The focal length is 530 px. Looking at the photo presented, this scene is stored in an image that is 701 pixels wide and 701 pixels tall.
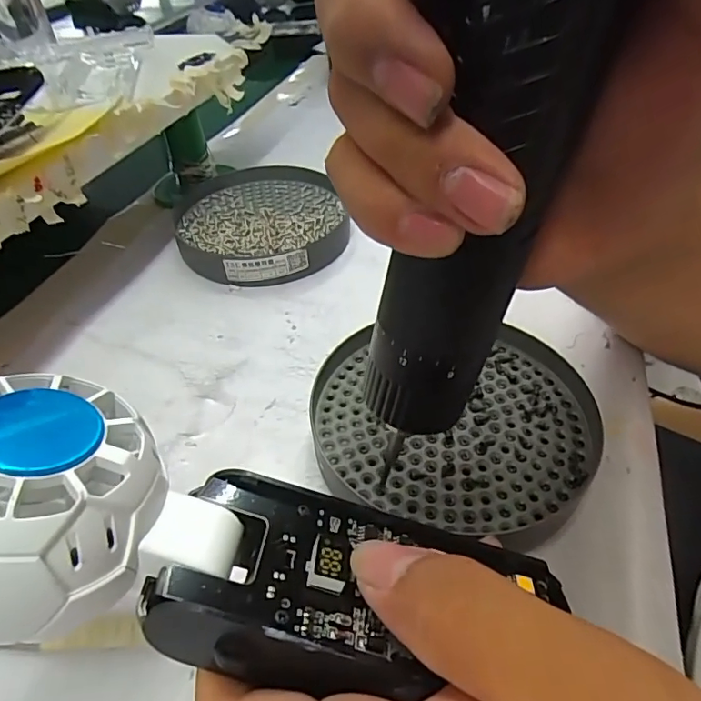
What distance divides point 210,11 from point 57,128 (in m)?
0.455

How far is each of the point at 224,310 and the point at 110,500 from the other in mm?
189

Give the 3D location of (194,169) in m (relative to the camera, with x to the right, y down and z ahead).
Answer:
(-0.113, -0.131, 0.374)

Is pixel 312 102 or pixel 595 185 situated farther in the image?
pixel 312 102

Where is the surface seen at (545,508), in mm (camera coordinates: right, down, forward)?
(70, 57, 196)

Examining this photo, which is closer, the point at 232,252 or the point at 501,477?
the point at 501,477

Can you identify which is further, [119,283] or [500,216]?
[119,283]

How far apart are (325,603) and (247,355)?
160 millimetres

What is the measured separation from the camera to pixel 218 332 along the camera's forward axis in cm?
28.2

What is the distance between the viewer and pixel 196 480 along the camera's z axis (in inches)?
8.61

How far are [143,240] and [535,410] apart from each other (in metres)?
0.268

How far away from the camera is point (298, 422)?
240 mm

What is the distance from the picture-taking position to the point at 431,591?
4.38 inches

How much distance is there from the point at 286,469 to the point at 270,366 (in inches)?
2.40

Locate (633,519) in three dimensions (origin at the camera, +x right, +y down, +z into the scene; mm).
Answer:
(107, 64, 207)

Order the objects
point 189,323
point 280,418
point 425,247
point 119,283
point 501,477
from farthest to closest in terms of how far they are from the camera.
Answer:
point 119,283 > point 189,323 > point 280,418 > point 501,477 > point 425,247

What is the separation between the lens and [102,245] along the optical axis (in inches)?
13.74

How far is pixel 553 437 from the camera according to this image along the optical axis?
0.219 m

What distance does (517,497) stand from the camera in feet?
0.656

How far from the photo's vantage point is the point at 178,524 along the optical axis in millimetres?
133

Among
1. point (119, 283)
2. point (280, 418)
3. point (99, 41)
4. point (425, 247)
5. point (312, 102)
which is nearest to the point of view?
point (425, 247)

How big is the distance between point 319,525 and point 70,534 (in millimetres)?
64

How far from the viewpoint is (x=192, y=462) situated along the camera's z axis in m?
0.224
